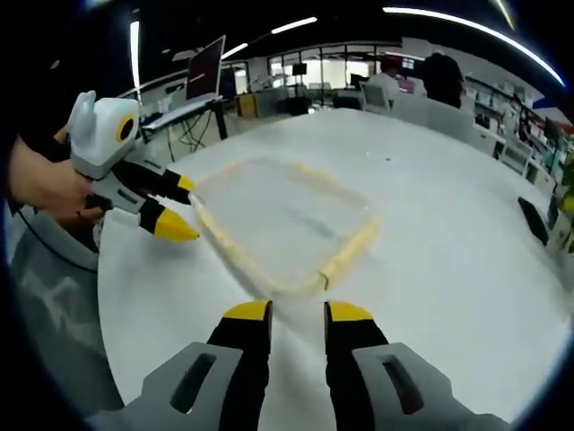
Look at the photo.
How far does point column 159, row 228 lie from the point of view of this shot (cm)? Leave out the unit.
14.9
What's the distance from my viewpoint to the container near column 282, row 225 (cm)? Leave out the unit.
23.0
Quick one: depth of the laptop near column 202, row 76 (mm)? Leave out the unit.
516
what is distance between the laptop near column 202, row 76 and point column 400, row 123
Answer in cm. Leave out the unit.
84.7
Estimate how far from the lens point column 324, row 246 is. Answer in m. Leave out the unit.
0.202
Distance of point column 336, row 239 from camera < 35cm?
Yes.
